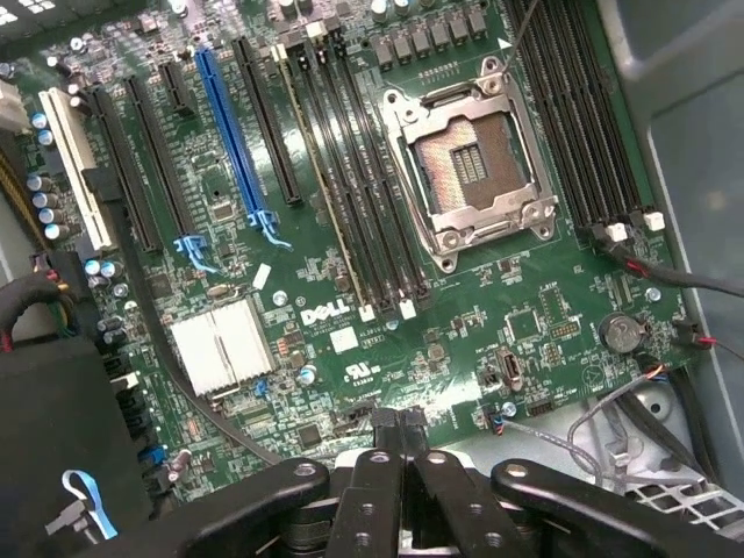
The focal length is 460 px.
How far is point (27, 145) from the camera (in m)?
0.249
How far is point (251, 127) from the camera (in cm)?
24.9
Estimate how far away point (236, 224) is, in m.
0.252
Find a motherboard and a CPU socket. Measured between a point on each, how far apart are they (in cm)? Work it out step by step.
Motherboard: pixel (373, 191), depth ≈ 24.9 cm
CPU socket: pixel (463, 144), depth ≈ 24.6 cm
Offset across the image ≈ 5.4 cm
Depth offset = 24.9 - 24.6 = 0.3 cm
Distance = √(offset across the image² + depth offset²) = √(5.4² + 0.3²) = 5.4 cm
